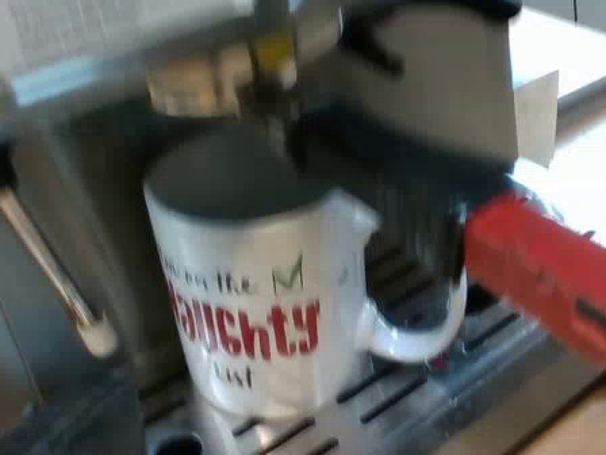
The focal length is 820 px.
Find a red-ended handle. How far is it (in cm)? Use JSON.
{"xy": [593, 297], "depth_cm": 18.0}
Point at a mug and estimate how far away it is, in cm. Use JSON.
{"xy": [263, 243], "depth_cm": 29.0}
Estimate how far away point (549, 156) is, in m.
0.593
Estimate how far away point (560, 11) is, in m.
1.551
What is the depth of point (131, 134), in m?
0.320
